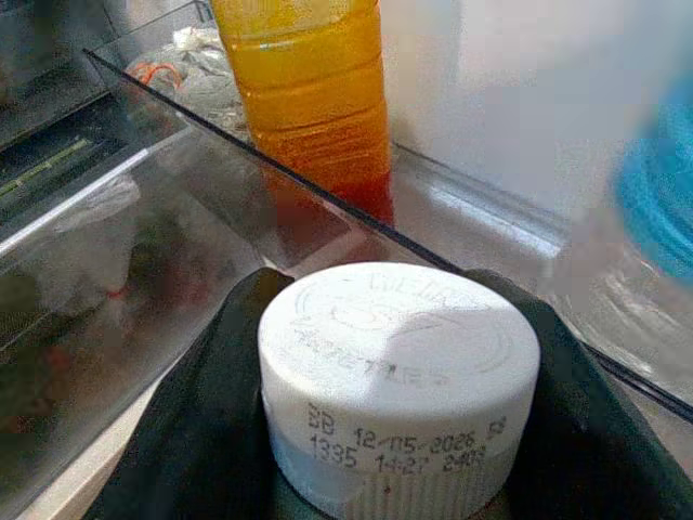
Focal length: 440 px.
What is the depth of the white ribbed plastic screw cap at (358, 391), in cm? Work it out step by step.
True size ≈ 3.5 cm
Edge pixels: (262, 391), (533, 391)
Size in the image = 533 - 262 = 271 px
Depth = focal length × true size / size in the image = 440 × 3.5 / 271 = 5.7 cm
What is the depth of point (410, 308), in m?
0.07
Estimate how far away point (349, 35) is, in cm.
16.7
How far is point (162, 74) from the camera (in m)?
0.26
